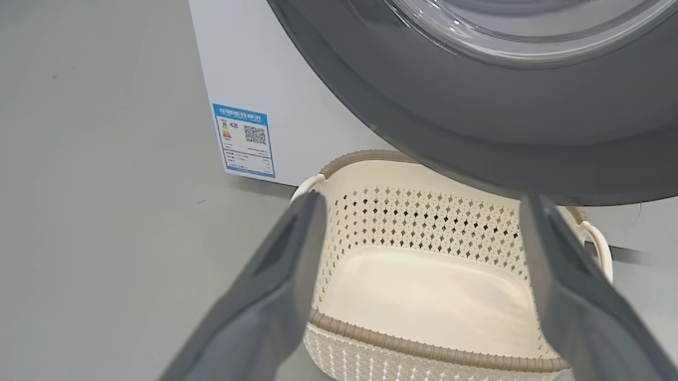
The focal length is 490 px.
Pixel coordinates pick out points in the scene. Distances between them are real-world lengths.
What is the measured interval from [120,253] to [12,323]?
0.387ft

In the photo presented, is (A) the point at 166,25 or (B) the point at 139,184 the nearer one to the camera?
(B) the point at 139,184

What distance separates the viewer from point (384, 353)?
0.380 meters

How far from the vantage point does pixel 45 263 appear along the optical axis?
61.2 cm

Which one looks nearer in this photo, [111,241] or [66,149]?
[111,241]

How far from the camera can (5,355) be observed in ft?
1.760

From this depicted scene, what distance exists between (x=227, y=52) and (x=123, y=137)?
0.312m

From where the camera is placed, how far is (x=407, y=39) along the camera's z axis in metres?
0.378

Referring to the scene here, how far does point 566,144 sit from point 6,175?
0.703m

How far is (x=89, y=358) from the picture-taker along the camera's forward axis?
532 mm

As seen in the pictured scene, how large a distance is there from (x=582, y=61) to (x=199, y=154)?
1.877 feet

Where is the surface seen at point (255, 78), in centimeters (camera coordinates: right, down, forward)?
(-8.6, -12.0, 54.0)

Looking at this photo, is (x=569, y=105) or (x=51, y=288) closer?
(x=569, y=105)

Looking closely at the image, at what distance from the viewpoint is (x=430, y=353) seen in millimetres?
367

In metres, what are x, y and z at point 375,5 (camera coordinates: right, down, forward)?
(0.030, -0.149, 0.388)

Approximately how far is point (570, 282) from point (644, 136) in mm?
257

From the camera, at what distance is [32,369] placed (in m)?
0.525

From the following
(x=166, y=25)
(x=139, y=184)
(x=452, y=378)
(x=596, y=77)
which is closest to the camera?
(x=596, y=77)

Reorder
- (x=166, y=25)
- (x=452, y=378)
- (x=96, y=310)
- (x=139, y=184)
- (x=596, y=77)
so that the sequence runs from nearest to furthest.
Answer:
1. (x=596, y=77)
2. (x=452, y=378)
3. (x=96, y=310)
4. (x=139, y=184)
5. (x=166, y=25)

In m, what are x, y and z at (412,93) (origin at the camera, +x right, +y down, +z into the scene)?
(0.060, -0.078, 0.386)

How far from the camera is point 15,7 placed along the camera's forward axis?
3.369 feet

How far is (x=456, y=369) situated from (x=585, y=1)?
0.328m

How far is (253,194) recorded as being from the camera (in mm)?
688
